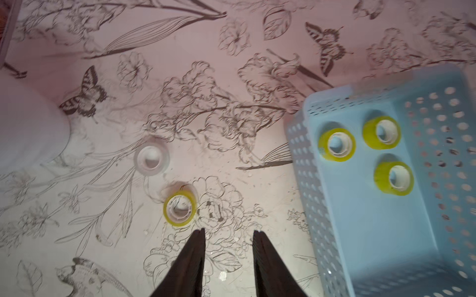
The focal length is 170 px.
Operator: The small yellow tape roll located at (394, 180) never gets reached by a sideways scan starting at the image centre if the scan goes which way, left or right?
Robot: left
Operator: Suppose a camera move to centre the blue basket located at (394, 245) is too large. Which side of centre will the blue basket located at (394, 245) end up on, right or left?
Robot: left
